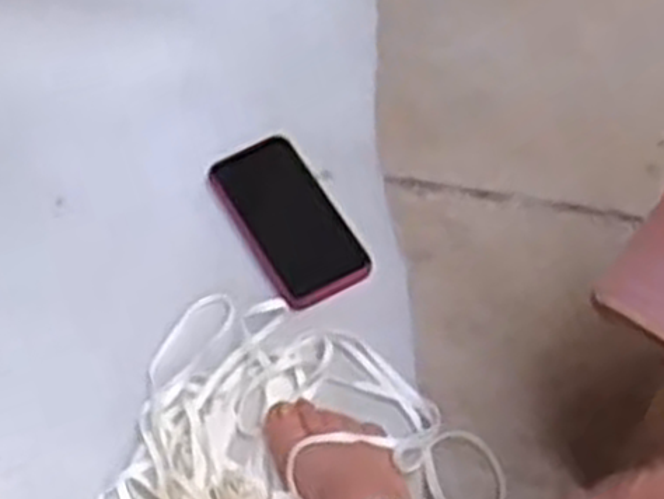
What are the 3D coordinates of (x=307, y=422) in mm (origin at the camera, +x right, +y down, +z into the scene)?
(-19, 132, 842)

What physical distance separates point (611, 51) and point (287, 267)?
1.220ft

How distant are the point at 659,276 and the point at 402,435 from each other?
276mm

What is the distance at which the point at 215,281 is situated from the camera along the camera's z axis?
0.942m

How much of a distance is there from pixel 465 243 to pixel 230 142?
23.6 cm

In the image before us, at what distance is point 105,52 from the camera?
1.089 meters

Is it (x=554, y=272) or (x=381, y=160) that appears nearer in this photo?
(x=554, y=272)

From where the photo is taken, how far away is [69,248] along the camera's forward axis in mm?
967

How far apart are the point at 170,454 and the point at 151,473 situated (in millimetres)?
20

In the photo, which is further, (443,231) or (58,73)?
(58,73)

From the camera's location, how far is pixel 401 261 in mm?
941

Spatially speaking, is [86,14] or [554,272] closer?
[554,272]

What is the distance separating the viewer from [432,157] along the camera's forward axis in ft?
3.370

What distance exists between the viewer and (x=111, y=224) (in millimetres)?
979

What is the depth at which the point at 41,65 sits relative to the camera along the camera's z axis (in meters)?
1.077

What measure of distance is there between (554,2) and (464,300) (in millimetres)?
332

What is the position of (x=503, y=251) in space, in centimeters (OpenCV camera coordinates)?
(14.3, 0.2, 94.3)

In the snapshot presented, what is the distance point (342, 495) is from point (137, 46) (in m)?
0.524

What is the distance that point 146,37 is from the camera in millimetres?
1098

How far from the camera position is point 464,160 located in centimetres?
102.3

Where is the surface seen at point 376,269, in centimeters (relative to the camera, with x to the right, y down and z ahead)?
(3.6, 1.7, 93.5)
